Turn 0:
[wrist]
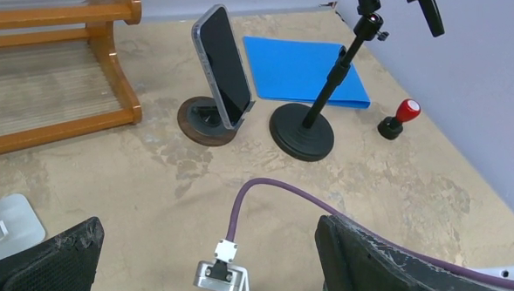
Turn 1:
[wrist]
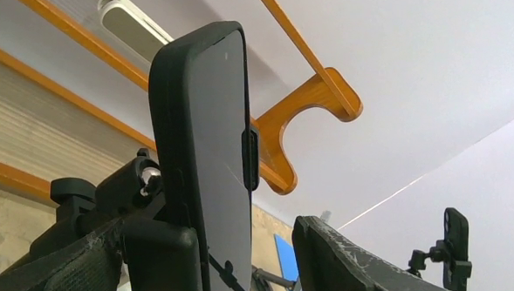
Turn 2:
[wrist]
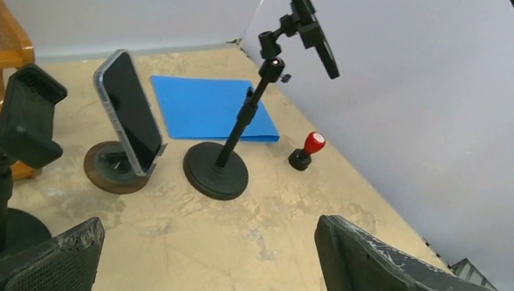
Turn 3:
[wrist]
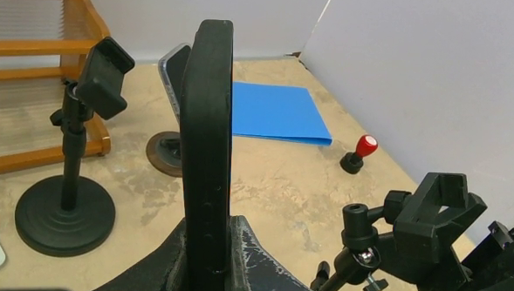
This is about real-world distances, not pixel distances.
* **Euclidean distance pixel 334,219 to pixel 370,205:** 10.0cm
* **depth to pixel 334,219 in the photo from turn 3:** 62.9cm
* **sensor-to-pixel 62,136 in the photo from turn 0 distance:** 45.6cm
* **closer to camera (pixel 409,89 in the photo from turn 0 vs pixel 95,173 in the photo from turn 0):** pixel 95,173 in the photo from turn 0
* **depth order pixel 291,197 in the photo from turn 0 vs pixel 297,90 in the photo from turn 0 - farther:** pixel 297,90 in the photo from turn 0
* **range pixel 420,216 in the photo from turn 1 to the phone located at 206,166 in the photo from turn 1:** 105.3cm
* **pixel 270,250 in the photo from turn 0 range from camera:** 48.0cm
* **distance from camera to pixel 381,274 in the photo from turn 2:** 9.8cm
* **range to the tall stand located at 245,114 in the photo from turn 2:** 52.9cm
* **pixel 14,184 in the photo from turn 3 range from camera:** 44.2cm
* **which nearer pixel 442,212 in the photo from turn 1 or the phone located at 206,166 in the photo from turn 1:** the phone located at 206,166 in the photo from turn 1
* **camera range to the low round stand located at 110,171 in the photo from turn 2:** 50.6cm
